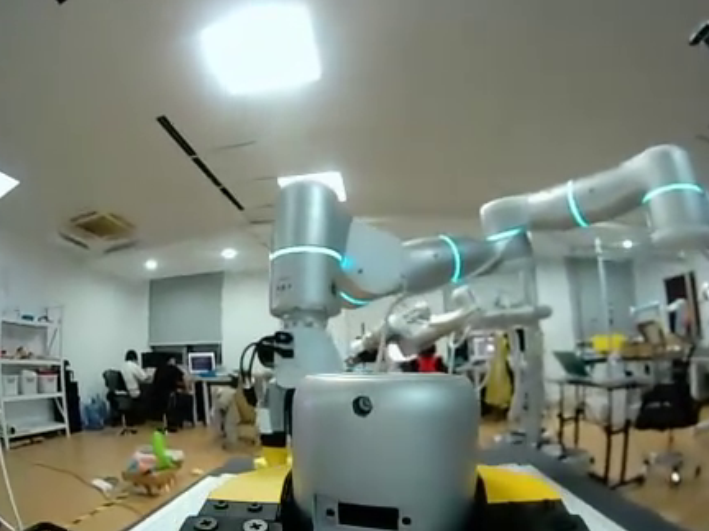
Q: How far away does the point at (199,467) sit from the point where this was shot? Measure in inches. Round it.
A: 97 in
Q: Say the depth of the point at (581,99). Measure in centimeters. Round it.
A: 193 cm
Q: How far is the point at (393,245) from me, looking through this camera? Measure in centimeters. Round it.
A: 57 cm
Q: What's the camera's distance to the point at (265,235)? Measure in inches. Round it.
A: 175 in
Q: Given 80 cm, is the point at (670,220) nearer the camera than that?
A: yep
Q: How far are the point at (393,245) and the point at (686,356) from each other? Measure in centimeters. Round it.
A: 414 cm
